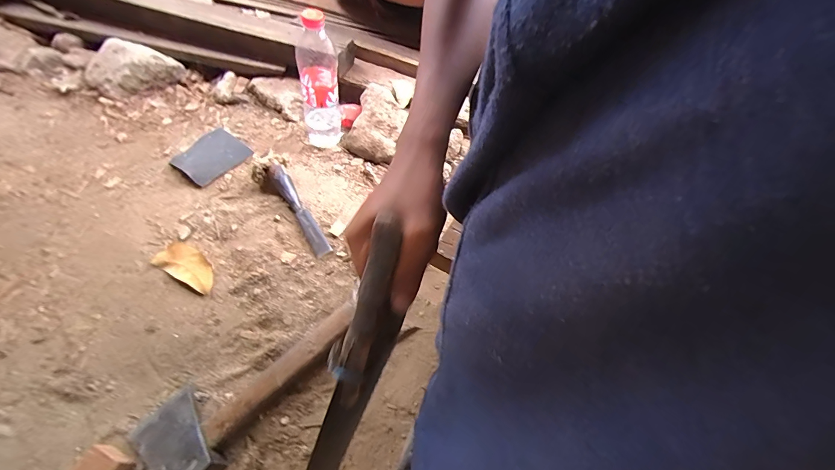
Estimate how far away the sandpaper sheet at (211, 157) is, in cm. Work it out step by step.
Opposite edges: (185, 176), (237, 138)
Actual span ≈ 11.6 cm
Apparent span = √((237 - 185)² + (176 - 138)²) = 64 px
Focal length ≈ 360 px
Depth = focal length × actual span / apparent span = 360 × 11.6 / 64 = 65.2 cm
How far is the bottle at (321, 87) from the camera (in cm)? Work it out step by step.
Opposite edges: (308, 8), (329, 148)
Actual span ≈ 23.9 cm
Apparent span = √((329 - 308)² + (148 - 8)²) = 142 px
Depth = focal length × actual span / apparent span = 360 × 23.9 / 142 = 60.6 cm
